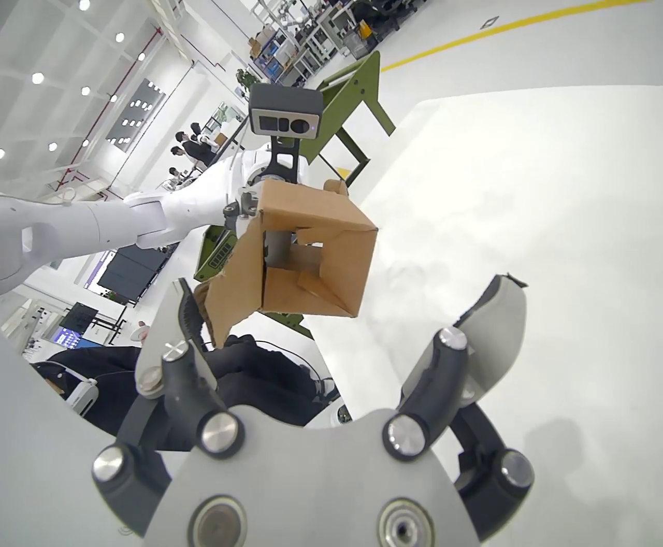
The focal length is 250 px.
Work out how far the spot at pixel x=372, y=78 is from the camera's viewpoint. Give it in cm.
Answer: 58.6 centimeters
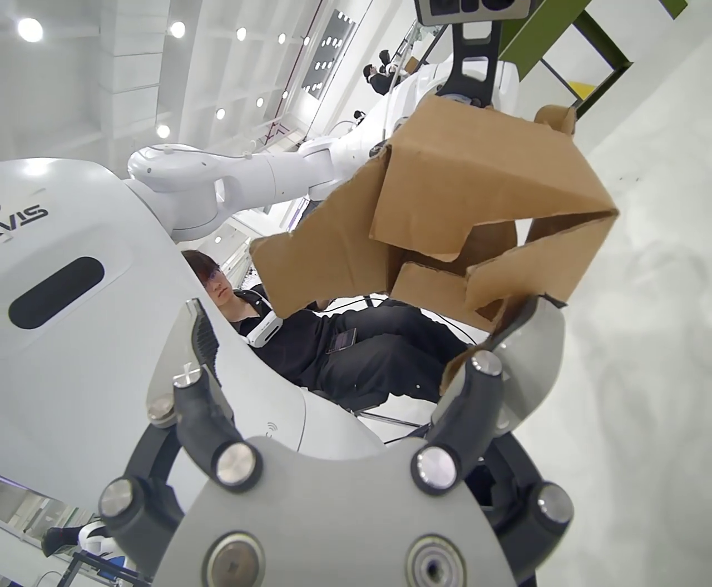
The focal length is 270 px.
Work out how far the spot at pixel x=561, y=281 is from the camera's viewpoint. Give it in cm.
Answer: 9.5 centimeters
